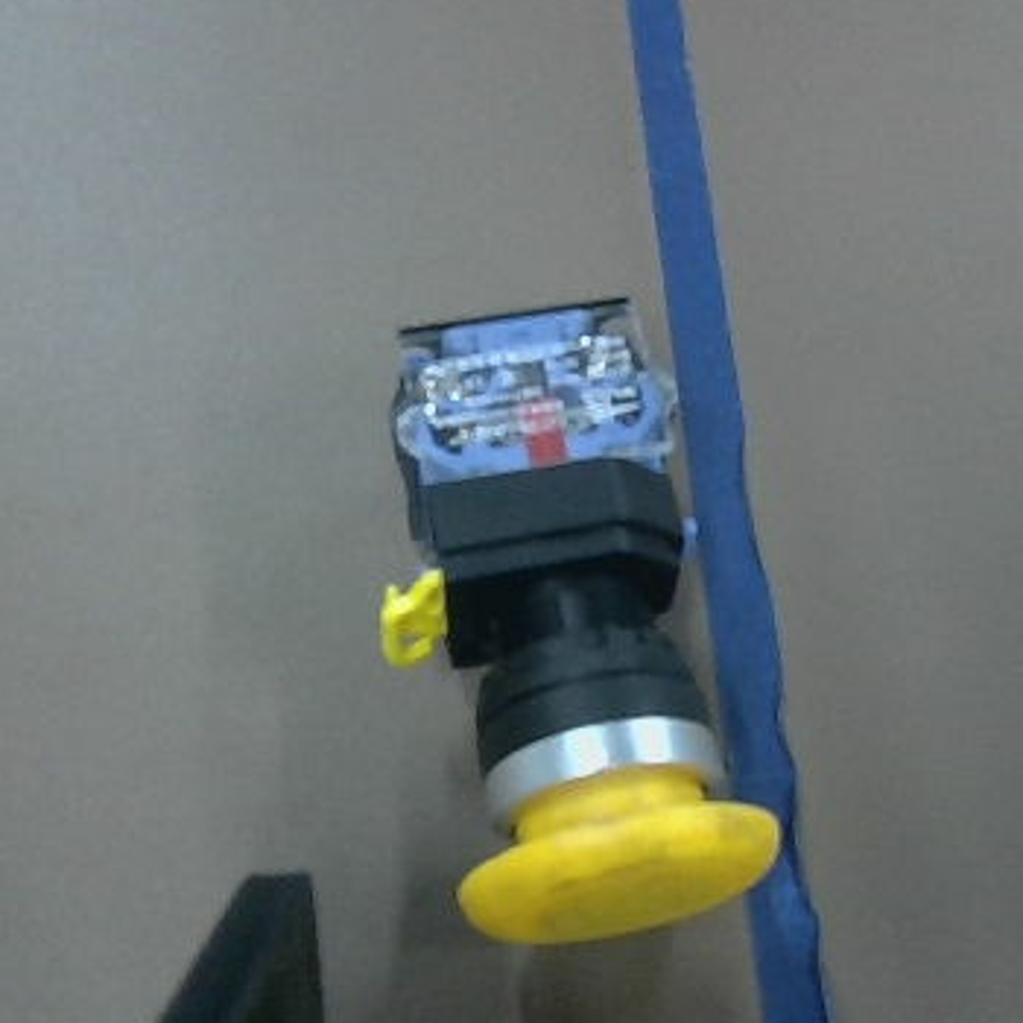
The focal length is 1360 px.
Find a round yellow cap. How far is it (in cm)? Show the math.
Position in the image: (624, 852)
Endpoints: (460, 889), (773, 816)
Size in pixels = sqrt((773 - 460)^2 + (889 - 816)^2) = 321 px
True size ≈ 3.7 cm
Distance from the camera = focal length * true size / size in pixels = 1360 * 3.7 / 321 = 15.7 cm
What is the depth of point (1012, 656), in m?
0.204
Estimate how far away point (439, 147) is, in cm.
24.2
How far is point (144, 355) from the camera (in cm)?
21.8
